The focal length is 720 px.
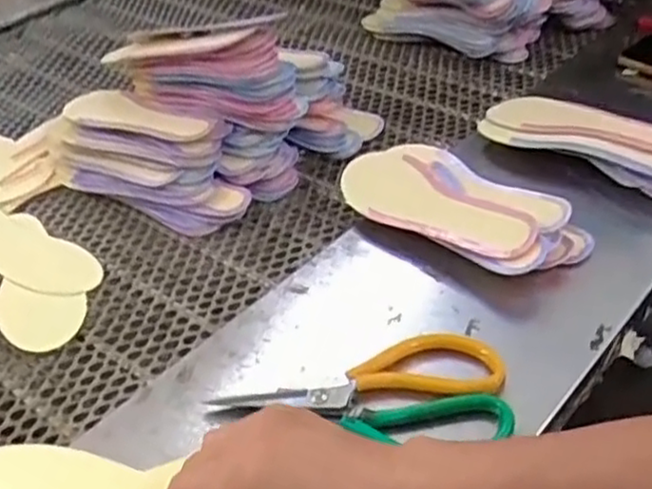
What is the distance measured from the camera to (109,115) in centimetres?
72.5

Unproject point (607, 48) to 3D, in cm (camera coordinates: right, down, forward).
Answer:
(32.8, -22.7, 83.8)

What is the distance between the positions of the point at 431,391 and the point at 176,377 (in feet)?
0.58

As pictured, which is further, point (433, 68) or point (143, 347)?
point (433, 68)

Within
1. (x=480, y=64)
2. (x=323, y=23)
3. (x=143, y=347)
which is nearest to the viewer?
(x=143, y=347)

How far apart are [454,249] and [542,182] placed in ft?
0.44

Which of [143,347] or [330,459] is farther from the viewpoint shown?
[143,347]

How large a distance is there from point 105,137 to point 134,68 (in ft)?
0.26

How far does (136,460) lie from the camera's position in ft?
1.47

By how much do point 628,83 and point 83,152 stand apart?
557mm

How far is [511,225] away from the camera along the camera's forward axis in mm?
529

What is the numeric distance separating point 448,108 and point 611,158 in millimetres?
252

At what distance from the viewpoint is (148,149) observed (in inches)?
26.94

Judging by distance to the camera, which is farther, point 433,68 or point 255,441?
point 433,68

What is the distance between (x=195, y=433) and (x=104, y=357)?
13.7 cm

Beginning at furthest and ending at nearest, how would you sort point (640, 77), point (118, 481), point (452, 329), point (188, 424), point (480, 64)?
point (480, 64), point (640, 77), point (452, 329), point (188, 424), point (118, 481)

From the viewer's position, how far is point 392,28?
36.28 inches

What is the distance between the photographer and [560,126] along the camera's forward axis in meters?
0.64

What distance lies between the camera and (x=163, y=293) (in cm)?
61.1

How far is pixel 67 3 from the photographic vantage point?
3.693 feet

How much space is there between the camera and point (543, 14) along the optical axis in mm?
826

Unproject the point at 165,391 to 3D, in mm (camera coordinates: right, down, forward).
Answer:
(-109, 101, 489)

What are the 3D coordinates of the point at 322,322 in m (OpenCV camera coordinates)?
(-0.002, 0.058, 0.527)
